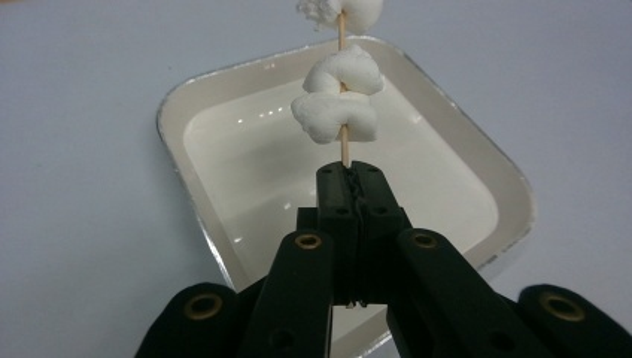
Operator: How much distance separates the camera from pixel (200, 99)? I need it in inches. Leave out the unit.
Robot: 6.8
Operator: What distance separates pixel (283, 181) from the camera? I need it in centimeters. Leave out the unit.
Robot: 16.4
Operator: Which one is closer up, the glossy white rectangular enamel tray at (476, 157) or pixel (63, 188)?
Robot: pixel (63, 188)
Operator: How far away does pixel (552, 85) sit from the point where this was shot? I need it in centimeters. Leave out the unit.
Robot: 23.7
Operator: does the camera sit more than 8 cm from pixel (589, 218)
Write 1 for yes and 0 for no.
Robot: 1
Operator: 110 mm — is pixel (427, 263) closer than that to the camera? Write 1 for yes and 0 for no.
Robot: 1
